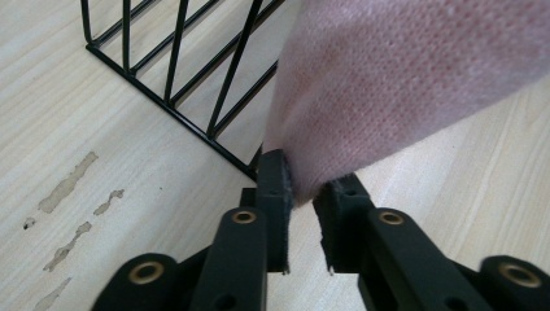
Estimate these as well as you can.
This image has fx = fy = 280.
[INFO] camera range to the spot at (315, 114) (m): 0.08
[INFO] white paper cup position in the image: not in frame
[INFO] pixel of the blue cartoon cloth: not in the image
[INFO] pixel of the cloth: (402, 83)
[INFO] camera-nearest of the spot at (488, 147) and the spot at (79, 209): spot at (79, 209)
